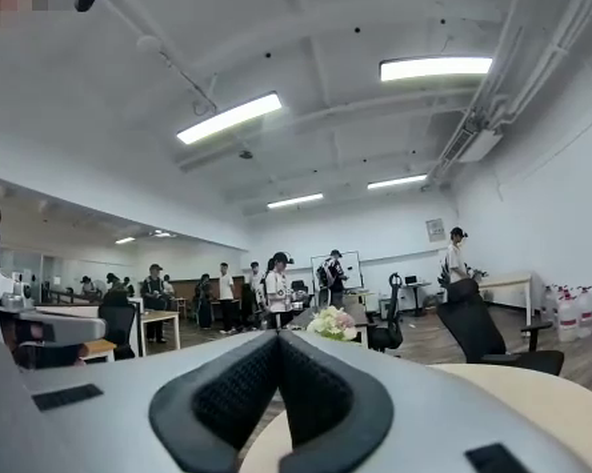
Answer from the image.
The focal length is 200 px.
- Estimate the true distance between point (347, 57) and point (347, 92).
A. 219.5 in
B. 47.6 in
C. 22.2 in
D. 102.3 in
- C.
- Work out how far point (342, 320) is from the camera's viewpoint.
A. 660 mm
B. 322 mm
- A.
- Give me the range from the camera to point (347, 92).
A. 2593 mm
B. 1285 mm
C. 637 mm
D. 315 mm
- A.
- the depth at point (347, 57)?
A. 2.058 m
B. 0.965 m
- A.
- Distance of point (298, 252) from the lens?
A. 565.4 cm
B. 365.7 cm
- A.
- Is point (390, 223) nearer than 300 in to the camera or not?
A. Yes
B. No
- A.
